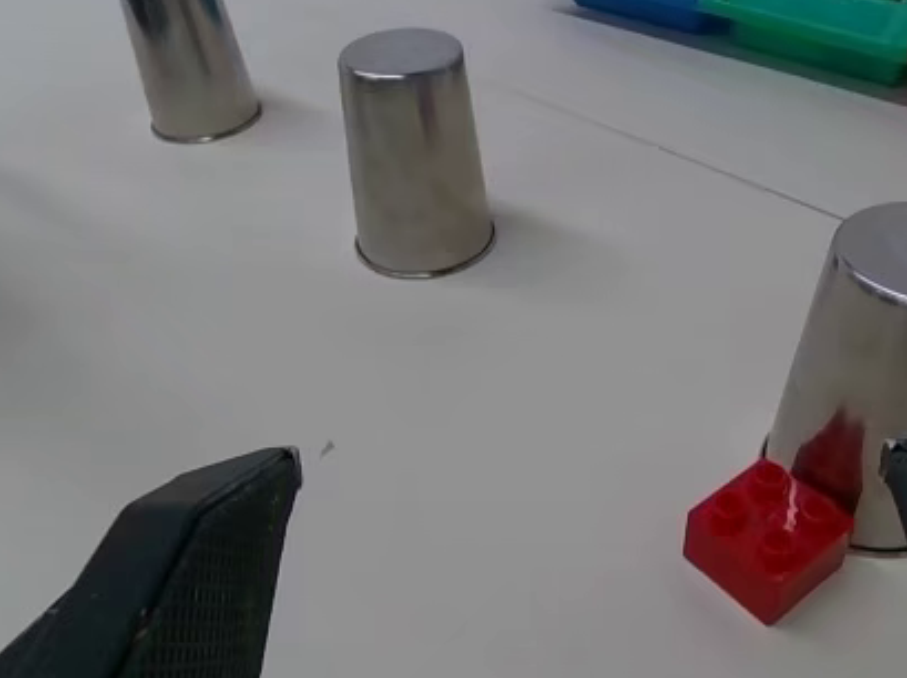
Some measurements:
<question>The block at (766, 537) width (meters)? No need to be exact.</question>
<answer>0.03</answer>
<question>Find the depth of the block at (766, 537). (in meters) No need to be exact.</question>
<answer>0.21</answer>
